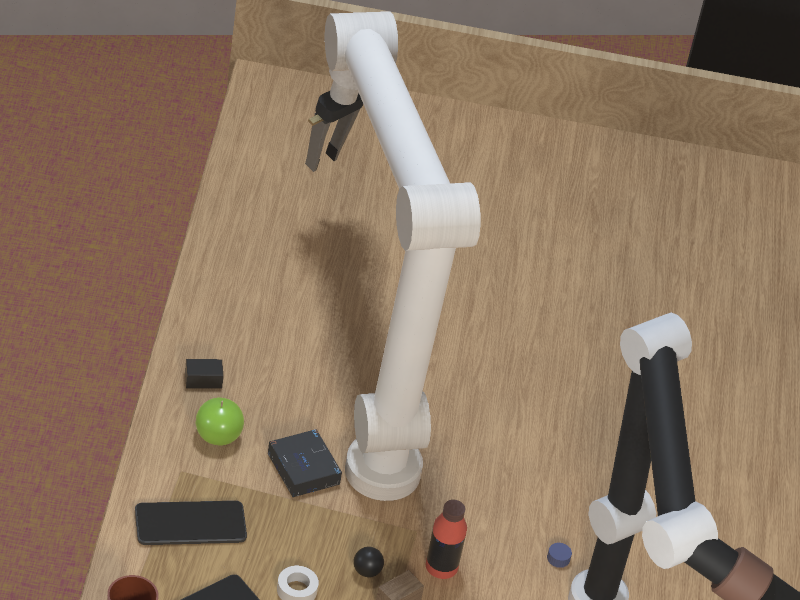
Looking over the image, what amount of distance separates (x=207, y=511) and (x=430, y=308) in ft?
1.523

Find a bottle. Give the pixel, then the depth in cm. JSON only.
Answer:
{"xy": [447, 541], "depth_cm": 356.5}

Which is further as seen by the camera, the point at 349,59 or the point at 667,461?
the point at 349,59

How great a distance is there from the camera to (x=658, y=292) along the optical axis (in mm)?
4103

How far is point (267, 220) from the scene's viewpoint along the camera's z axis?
410.5 cm

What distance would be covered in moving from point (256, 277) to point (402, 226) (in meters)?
0.687

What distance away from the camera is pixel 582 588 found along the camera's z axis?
3.595 m

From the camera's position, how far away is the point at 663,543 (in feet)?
10.146

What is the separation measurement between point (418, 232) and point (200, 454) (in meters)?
0.601

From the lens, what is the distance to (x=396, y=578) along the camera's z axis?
3558 mm

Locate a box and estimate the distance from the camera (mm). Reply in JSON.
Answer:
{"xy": [304, 463], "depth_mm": 3704}

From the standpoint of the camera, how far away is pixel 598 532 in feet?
11.447

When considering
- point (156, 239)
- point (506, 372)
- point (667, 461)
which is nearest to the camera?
point (667, 461)

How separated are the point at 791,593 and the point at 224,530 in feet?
2.864

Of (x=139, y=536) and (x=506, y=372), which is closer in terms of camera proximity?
(x=139, y=536)

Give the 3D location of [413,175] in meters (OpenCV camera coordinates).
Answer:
(0.018, -0.164, 3.402)

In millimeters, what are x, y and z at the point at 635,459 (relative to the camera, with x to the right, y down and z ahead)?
(309, 209, 3390)

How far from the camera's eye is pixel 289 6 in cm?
429.6

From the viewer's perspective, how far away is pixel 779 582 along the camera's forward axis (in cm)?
312.5
